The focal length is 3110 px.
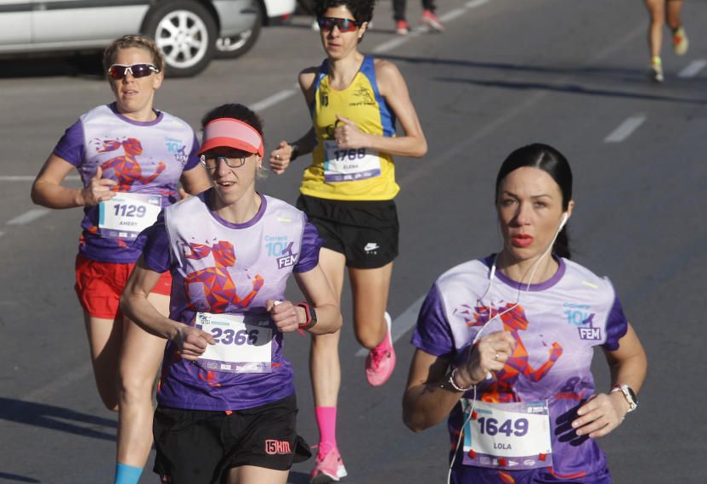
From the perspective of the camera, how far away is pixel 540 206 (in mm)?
8548

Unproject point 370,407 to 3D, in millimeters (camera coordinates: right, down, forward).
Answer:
(90, 853, 16033)

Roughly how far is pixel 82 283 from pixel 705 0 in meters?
36.8

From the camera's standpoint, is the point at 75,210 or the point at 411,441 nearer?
the point at 411,441

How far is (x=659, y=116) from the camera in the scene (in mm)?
31351

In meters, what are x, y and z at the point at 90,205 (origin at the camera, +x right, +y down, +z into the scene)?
(-1.09, -0.15, 12.89)

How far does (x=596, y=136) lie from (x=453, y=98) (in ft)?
13.3

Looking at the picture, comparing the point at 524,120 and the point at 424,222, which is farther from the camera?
the point at 524,120

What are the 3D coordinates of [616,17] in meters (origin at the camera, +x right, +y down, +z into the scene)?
(3.84, -3.28, 45.38)

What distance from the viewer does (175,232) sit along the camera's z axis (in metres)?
10.2

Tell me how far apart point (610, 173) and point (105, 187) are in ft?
46.7

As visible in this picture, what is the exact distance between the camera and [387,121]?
48.6 feet

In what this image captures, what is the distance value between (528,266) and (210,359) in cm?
183

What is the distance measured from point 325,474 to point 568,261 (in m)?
5.06

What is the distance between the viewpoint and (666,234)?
22.6 m

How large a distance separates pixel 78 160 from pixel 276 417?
3.44 metres

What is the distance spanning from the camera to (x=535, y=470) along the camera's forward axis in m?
8.70

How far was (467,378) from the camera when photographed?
8.04 meters

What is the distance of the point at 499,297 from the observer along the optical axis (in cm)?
860

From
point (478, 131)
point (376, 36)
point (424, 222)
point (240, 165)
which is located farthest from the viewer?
point (376, 36)

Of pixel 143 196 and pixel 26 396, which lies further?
pixel 26 396

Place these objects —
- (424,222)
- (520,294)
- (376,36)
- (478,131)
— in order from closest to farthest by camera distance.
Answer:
(520,294)
(424,222)
(478,131)
(376,36)

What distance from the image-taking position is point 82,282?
13676mm
